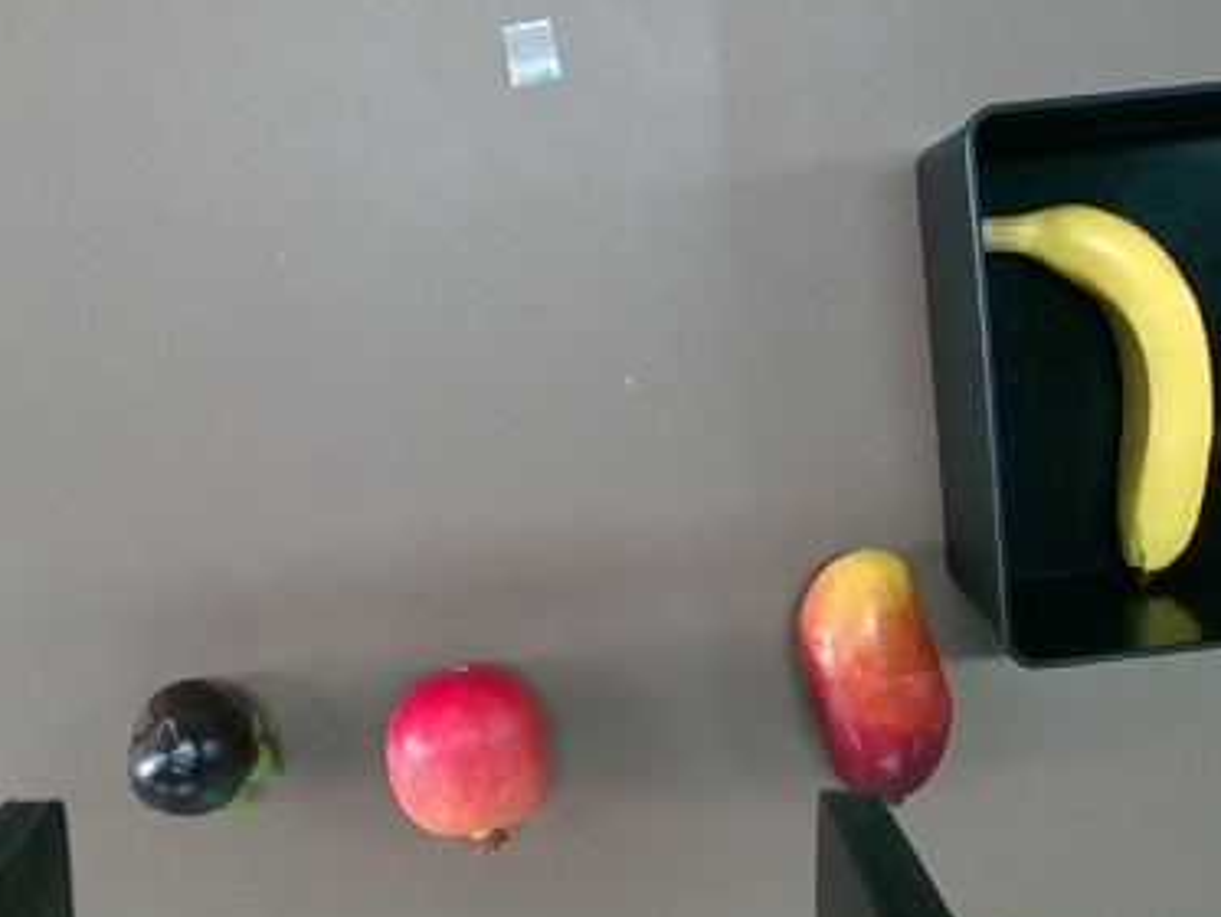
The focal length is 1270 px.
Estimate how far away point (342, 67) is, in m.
0.62
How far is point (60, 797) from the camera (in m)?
0.64
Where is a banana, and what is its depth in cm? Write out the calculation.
Pixel: (1091, 247)
Opposite edges: (1060, 206), (1197, 511)
Span in the image = sqrt((1197 - 1060)**2 + (511 - 206)**2) = 334 px
Actual span ~ 15.9 cm
Depth = focal length * actual span / span in the image = 1270 * 15.9 / 334 = 60.5 cm
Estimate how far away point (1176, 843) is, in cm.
65.1
